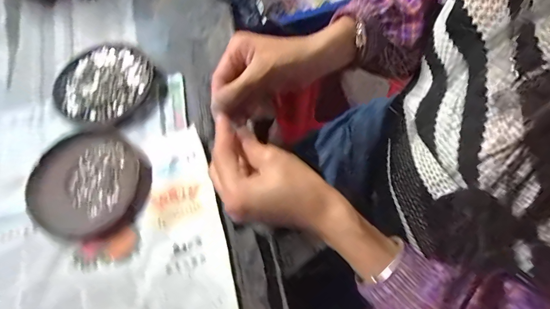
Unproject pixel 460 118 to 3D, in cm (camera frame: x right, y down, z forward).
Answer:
(14.1, -2.7, 24.9)

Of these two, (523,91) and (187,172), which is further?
(187,172)

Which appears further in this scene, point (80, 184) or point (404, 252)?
point (80, 184)

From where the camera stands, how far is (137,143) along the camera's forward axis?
0.35m

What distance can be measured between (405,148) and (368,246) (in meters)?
0.15

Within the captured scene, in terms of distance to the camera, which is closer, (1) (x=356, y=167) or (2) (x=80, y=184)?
(2) (x=80, y=184)

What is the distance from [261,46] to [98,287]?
0.27 metres

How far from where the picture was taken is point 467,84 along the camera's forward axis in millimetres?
255

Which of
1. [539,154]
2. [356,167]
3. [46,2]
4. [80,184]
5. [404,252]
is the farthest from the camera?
[46,2]

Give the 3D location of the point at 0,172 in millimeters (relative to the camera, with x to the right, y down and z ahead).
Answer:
(-296, 20, 352)

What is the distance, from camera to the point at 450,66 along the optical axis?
0.29m

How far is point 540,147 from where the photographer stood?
167mm

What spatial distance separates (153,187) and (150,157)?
1.32 inches

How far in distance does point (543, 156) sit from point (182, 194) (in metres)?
0.28

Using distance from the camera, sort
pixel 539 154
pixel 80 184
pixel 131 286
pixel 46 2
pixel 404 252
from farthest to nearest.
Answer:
pixel 46 2, pixel 80 184, pixel 131 286, pixel 404 252, pixel 539 154

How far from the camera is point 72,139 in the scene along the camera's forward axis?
0.34 metres

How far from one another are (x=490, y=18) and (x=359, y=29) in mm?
119

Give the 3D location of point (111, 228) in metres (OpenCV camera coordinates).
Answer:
(-0.158, 0.071, 0.317)

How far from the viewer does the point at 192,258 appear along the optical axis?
299 mm

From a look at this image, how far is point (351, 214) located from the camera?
0.24m

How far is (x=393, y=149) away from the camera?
357mm

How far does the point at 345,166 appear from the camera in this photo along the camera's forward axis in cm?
41.9

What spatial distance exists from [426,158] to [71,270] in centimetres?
35.2
